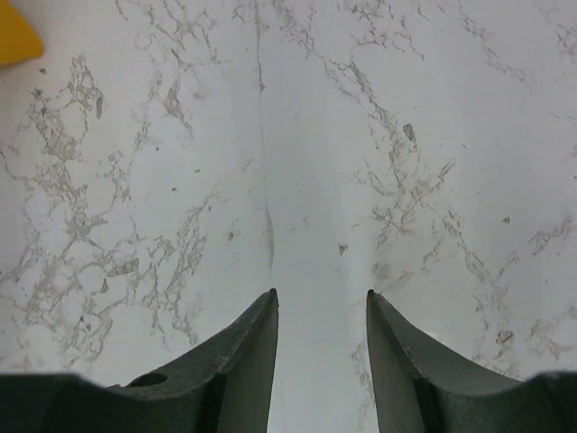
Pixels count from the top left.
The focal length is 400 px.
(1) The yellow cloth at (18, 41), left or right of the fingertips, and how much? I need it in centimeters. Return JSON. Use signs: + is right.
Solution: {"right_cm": -24.6}
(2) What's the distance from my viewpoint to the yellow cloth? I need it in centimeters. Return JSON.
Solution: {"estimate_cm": 32.2}
